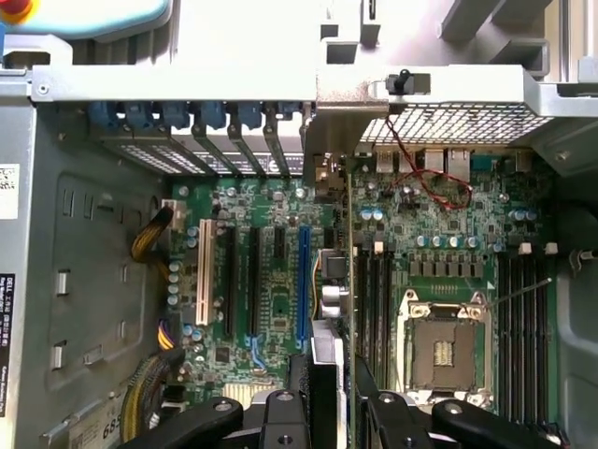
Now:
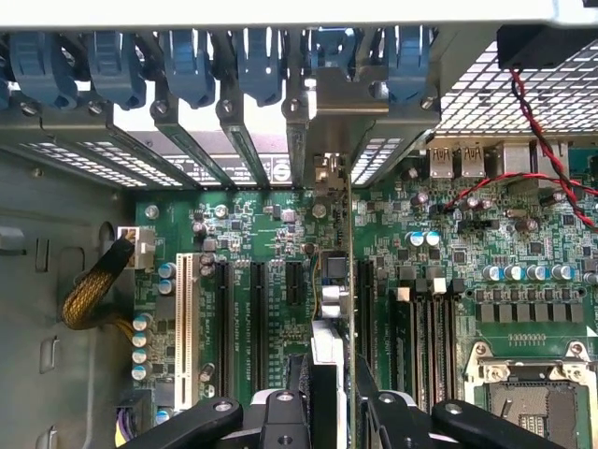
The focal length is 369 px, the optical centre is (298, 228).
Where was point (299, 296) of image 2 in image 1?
[283, 251]
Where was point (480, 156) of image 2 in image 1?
[413, 158]
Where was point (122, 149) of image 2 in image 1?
[173, 149]
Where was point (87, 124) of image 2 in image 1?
[157, 137]
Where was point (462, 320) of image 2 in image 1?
[398, 274]
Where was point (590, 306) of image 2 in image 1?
[491, 267]
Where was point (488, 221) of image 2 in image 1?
[418, 204]
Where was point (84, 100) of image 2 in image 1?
[157, 124]
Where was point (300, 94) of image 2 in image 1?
[272, 123]
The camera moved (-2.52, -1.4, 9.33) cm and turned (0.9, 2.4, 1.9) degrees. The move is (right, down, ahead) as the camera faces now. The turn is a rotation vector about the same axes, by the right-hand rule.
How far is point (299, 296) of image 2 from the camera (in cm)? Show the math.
Match in image 1: (283, 251)
Lens distortion: small
With the camera's turn undone = (283, 251) rotated by (-0.9, -2.4, -1.9) degrees = (268, 258)
Disparity in y = 258 - 296 = -38 px
Pixels from centre = 258 - 228 = 30 px
Depth = (focal length * move down - pixels from centre * move ahead) / disparity = (369 * (-1.4) - 30 * 9.33) / (-38) = (-516.6 - 279.9) / (-38) = -796.5 / (-38) = 21.0 cm
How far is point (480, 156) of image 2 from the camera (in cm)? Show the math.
Match in image 1: (413, 158)
Lens distortion: small
With the camera's turn undone = (413, 158) rotated by (-0.9, -2.4, -1.9) degrees = (394, 161)
Disparity in x = 394 - 480 = -86 px
Pixels from centre = 394 - 298 = 96 px
Depth = (focal length * move right - pixels from centre * move ahead) / disparity = (369 * (-2.52) - 96 * 9.33) / (-86) = (-929.88 - 895.68) / (-86) = -1825.56 / (-86) = 21.2 cm
